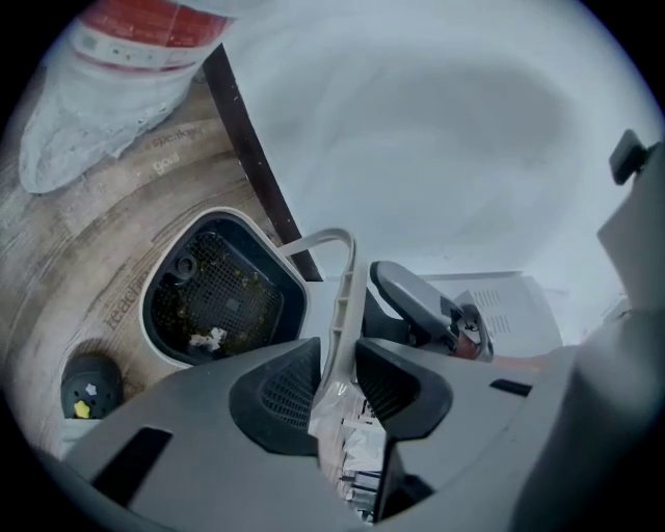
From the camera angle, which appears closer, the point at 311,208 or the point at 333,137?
the point at 333,137

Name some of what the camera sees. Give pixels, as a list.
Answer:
- container [170,313]
- handle [345,291]

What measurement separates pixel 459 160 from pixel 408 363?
38.4cm

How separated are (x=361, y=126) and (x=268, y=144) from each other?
216 mm

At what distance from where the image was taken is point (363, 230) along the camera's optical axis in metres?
0.41

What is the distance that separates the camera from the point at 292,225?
45.4cm

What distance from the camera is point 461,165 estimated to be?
0.24m

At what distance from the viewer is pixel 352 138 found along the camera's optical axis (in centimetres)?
26.7

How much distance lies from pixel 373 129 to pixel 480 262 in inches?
18.28

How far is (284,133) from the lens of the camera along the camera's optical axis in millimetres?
281

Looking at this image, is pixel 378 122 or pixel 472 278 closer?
pixel 378 122

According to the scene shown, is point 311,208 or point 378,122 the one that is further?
point 311,208

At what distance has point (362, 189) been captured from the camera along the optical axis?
0.34m

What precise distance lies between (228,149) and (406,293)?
489 millimetres

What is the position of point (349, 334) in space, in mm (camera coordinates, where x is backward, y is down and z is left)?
(-96, 45, -10)

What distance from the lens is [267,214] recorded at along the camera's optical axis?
444mm

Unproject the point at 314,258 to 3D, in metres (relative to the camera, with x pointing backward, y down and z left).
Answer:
(-0.530, -0.022, 0.067)

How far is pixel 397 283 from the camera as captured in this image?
0.11 m
